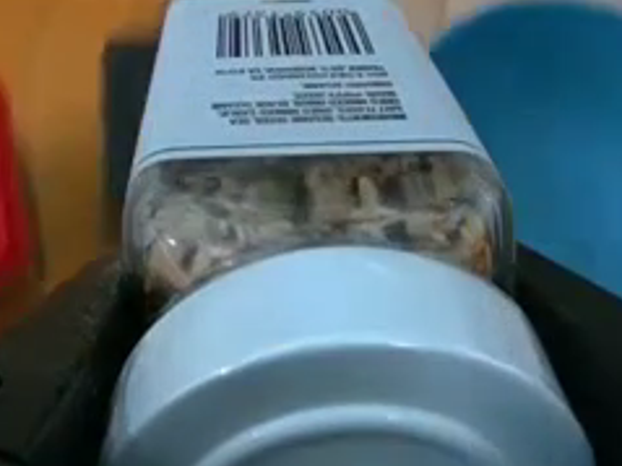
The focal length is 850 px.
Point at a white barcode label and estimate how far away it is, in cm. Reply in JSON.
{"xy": [253, 32], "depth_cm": 13.0}
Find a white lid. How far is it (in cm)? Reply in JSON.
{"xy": [344, 454], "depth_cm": 6.6}
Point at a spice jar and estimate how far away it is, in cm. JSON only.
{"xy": [311, 149], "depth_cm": 9.3}
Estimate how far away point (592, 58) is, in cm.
34.8
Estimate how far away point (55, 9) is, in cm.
36.8
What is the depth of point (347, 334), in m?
0.07
